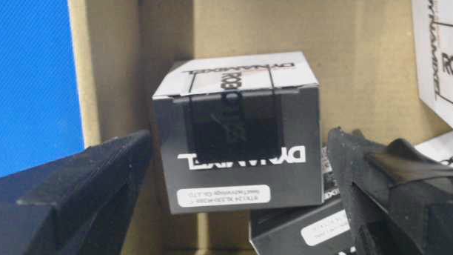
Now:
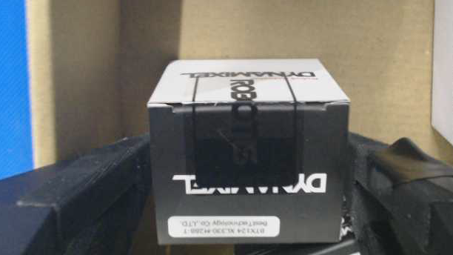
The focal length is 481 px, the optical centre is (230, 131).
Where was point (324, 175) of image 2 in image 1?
[303, 147]
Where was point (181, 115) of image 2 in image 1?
[180, 104]
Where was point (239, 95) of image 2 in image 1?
[227, 86]
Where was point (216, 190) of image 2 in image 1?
[214, 165]
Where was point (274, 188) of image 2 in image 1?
[262, 161]
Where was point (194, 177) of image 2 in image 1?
[195, 155]
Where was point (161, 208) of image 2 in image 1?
[171, 183]
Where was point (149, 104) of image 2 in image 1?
[154, 97]
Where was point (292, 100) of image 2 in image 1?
[270, 86]
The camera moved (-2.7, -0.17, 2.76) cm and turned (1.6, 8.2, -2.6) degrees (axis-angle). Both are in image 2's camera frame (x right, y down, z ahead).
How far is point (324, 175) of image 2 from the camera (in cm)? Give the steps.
Same point in image 1: (303, 147)
Lens distortion: small
With the camera's turn undone = (303, 147) rotated by (-1.6, -8.2, 2.6) degrees = (233, 162)
Parallax in x = 233 - 324 = -91 px
Pixels from centre = 233 - 230 = 3 px
Depth = (focal length * move right - pixels from centre * move ahead) / parallax = (481 * (-2.7) - 3 * 2.76) / (-91) = (-1298.7 - 8.28) / (-91) = -1306.98 / (-91) = 14.4 cm
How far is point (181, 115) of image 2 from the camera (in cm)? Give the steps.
Same point in image 1: (180, 104)
Lens distortion: small
With the camera's turn undone = (180, 104) rotated by (-1.6, -8.2, 2.6) degrees = (110, 113)
Parallax in x = 110 - 181 = -71 px
Pixels from centre = 110 - 230 = -120 px
Depth = (focal length * move right - pixels from centre * move ahead) / parallax = (481 * (-2.7) - (-120) * 2.76) / (-71) = (-1298.7 - (-331.2)) / (-71) = -967.5 / (-71) = 13.6 cm
